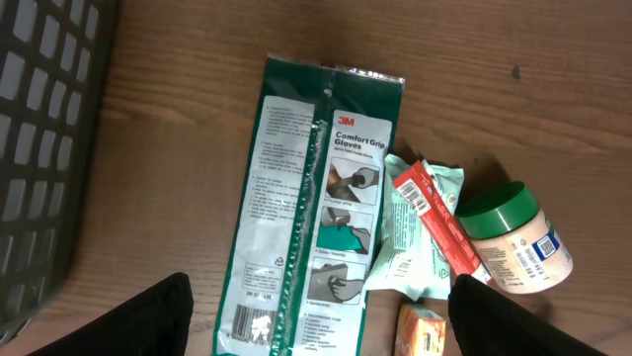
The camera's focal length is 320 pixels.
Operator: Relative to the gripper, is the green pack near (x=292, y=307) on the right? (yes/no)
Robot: no
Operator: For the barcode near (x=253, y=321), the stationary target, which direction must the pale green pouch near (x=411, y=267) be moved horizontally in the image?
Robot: left
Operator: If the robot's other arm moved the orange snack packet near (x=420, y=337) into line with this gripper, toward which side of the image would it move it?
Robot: left
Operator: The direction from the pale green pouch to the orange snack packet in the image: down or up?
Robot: down
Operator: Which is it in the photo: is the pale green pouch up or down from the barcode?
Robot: up
